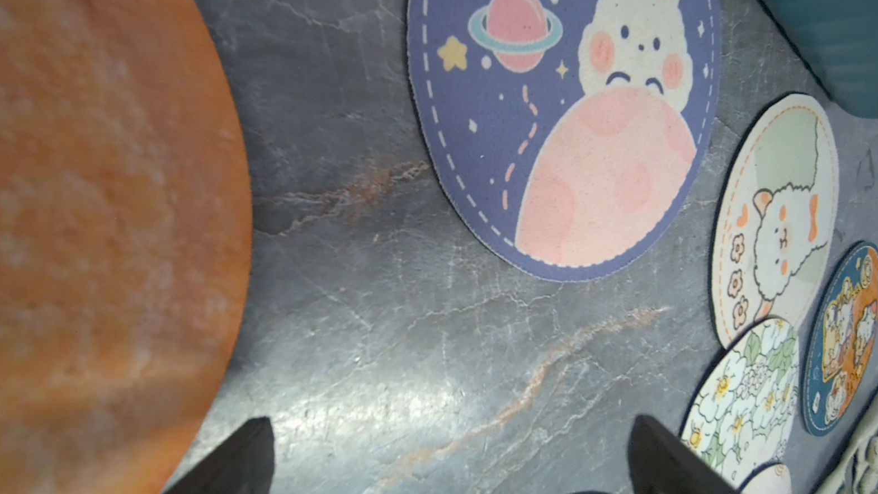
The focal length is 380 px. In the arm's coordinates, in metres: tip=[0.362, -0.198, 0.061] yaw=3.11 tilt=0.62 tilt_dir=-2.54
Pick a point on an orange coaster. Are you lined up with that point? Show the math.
Orange coaster: at (46, 214)
Spot straight below the gripper: (378, 366)
Error right in the image ≈ -0.078 m
Error up in the image ≈ 0.055 m
Image right, in the arm's axes = (cos(yaw), sin(yaw)) = (cos(3.11), sin(3.11)) = (-1.000, 0.032)
Image up, in the arm's axes = (-sin(yaw), cos(yaw)) = (-0.032, -1.000)
Move = error right * image right + error up * image up = -0.078 * (-1.000, 0.032) + 0.055 * (-0.032, -1.000) = (0.076, -0.057) m
New position = tip + move = (0.362, -0.198) + (0.076, -0.057) = (0.438, -0.255) m
Distance to move = sqrt(0.076^2 + (-0.057)^2) = 0.095 m
Lined up (within 0.02 m)? 0.095 >= 0.02, so no
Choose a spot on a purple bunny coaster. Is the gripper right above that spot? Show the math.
Purple bunny coaster: at (563, 86)
Spot straight below the gripper: (378, 366)
Error right in the image ≈ 0.078 m
Error up in the image ≈ 0.096 m
Image right, in the arm's axes = (cos(yaw), sin(yaw)) = (cos(3.11), sin(3.11)) = (-1.000, 0.032)
Image up, in the arm's axes = (-sin(yaw), cos(yaw)) = (-0.032, -1.000)
Move = error right * image right + error up * image up = 0.078 * (-1.000, 0.032) + 0.096 * (-0.032, -1.000) = (-0.081, -0.094) m
New position = tip + move = (0.362, -0.198) + (-0.081, -0.094) = (0.281, -0.292) m
Distance to move = sqrt((-0.081)^2 + (-0.094)^2) = 0.124 m
Lined up (within 0.02 m)? 0.124 >= 0.02, so no
